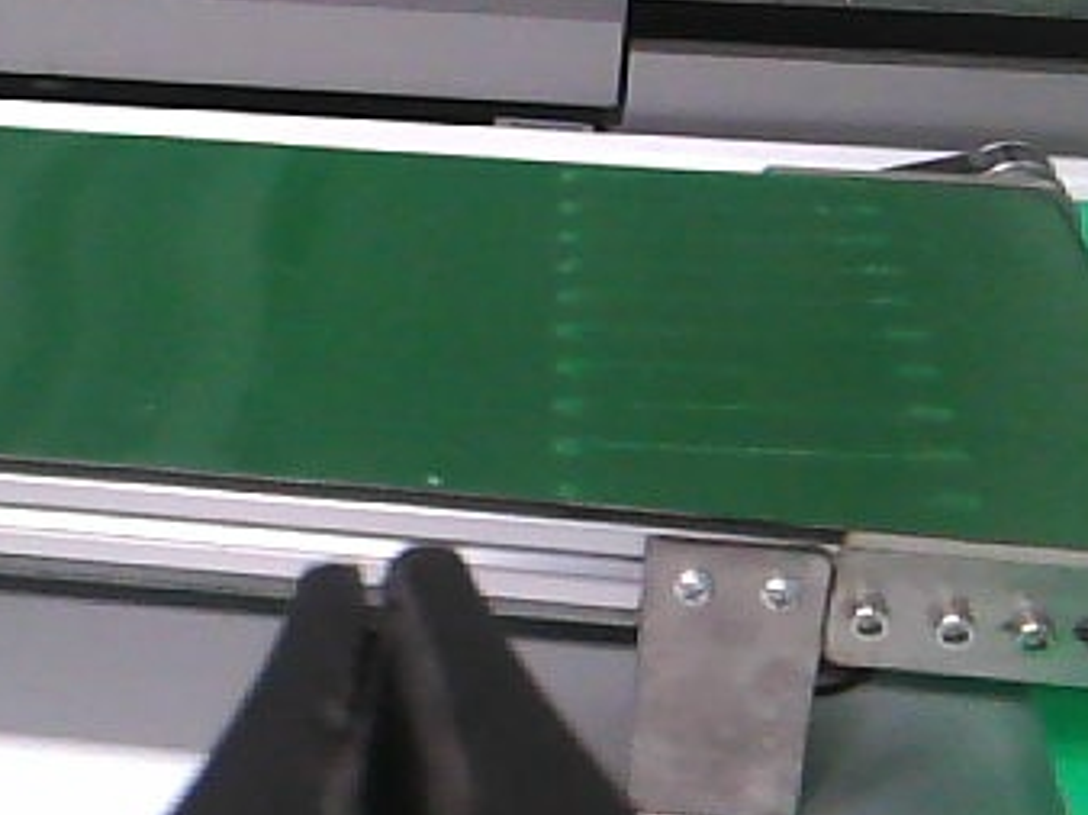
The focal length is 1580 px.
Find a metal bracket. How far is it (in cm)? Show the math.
Location: (732, 610)
Opposite edges: (638, 671), (812, 687)
Apparent size = √((812 − 638)² + (687 − 671)²) = 175 px
True size ≈ 3.3 cm
Depth = focal length × true size ÷ apparent size = 1580 × 3.3 ÷ 175 = 29.8 cm
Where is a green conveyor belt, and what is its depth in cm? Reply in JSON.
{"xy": [844, 352], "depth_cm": 34.9}
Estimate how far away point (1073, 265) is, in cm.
38.3
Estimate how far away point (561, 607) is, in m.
0.309
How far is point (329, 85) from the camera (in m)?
0.634
